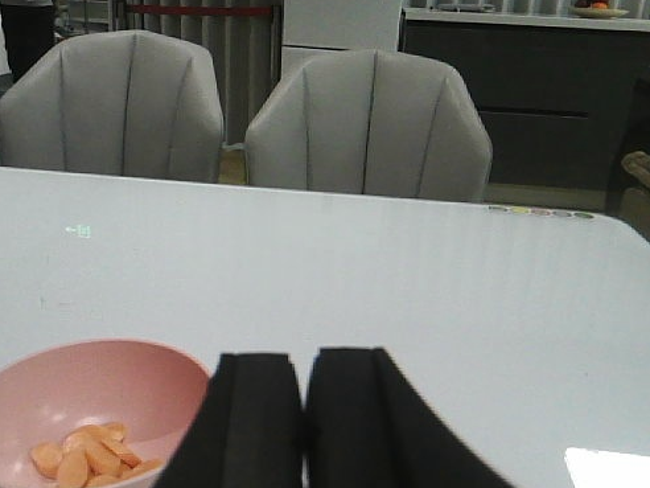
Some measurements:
Tell me how far into the scene pixel column 144, row 199 sits, measured from the camera.
[A] 147.3 cm
[B] 254.8 cm
[C] 85.2 cm
Answer:
C
What's the z-distance of pixel column 328, row 171 from the camera?
[A] 644.7 cm
[B] 61.9 cm
[C] 295.3 cm
[D] 135.2 cm
Answer:
D
nearer the camera? pixel column 176, row 456 or pixel column 537, row 229
[A] pixel column 176, row 456
[B] pixel column 537, row 229
Answer:
A
In terms of depth, which comes first from the camera: pixel column 280, row 364 or pixel column 49, row 448?
[A] pixel column 49, row 448
[B] pixel column 280, row 364
Answer:
B
